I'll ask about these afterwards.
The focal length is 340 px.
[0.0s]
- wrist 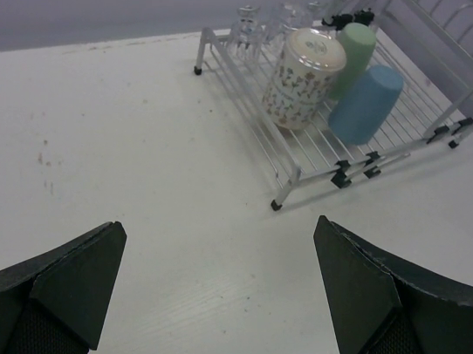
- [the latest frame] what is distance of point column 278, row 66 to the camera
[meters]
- Looks like 0.477 m.
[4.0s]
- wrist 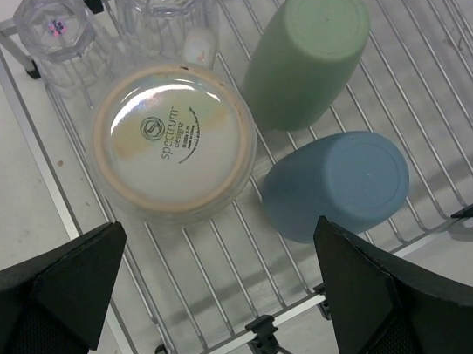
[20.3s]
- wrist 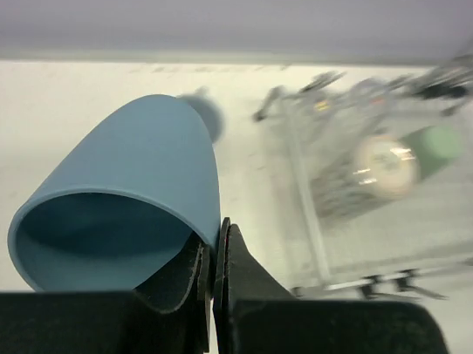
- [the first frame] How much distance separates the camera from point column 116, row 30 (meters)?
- The depth is 0.656 m.
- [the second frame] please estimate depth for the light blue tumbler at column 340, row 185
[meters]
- 0.188 m or so.
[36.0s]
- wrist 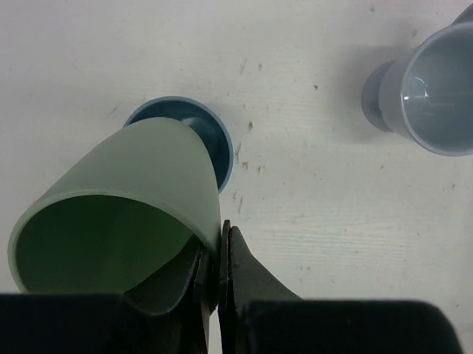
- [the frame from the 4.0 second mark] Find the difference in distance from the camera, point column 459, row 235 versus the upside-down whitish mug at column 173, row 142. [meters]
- Depth difference is 0.081 m.
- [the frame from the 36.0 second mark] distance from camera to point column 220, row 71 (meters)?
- Its depth is about 0.318 m.
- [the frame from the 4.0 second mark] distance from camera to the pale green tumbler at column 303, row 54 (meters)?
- Approximately 0.202 m.
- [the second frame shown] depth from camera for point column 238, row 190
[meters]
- Around 0.173 m.
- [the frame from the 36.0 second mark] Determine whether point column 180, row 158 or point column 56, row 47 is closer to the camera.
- Point column 180, row 158 sits closer.
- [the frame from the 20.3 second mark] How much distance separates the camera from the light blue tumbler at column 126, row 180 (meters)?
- That's 0.104 m.
